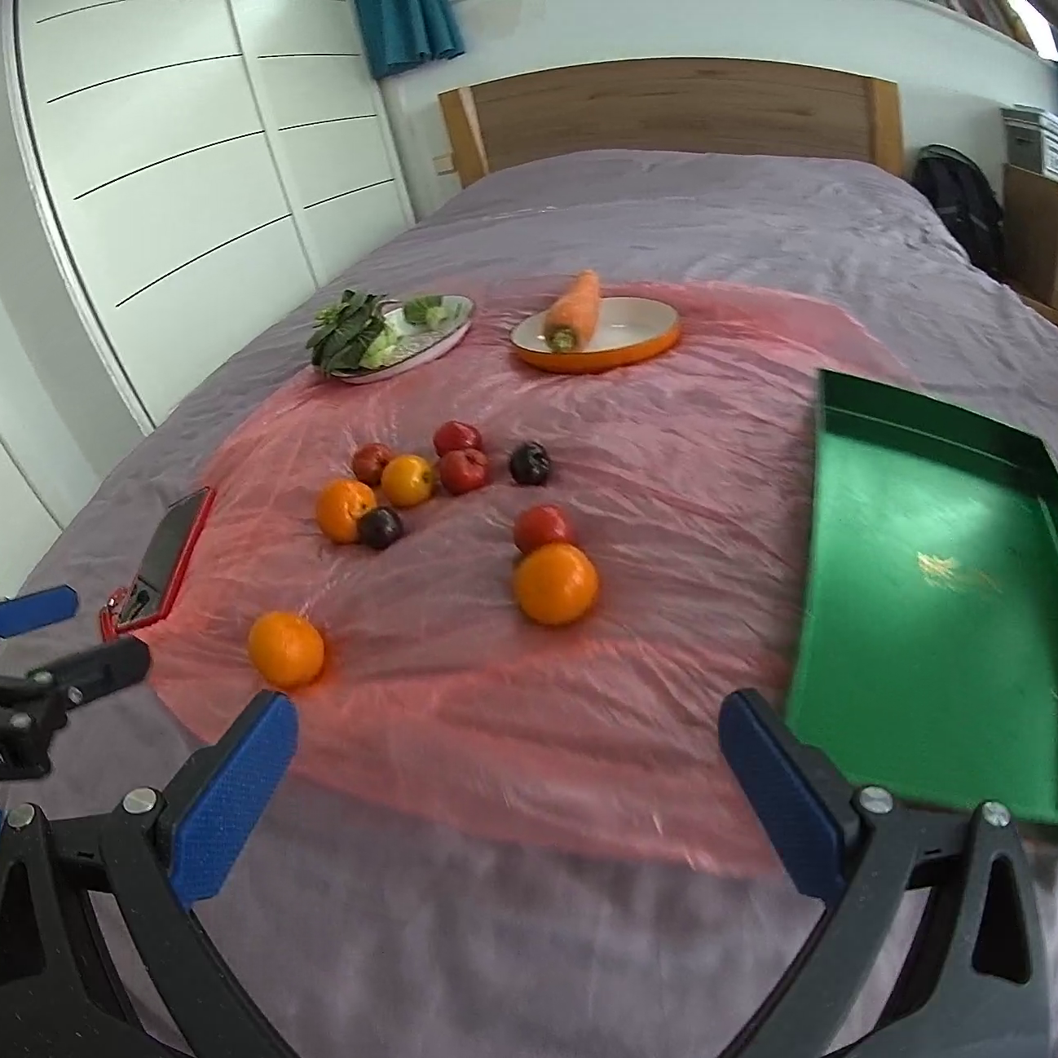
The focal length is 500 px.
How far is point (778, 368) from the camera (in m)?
0.355
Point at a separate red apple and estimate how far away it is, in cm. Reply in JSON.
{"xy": [465, 469], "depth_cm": 33.0}
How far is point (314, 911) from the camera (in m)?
0.162
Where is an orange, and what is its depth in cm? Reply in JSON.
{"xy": [556, 583], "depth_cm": 24.2}
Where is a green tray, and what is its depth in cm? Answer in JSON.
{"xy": [923, 476], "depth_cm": 25.4}
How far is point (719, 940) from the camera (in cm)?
12.6
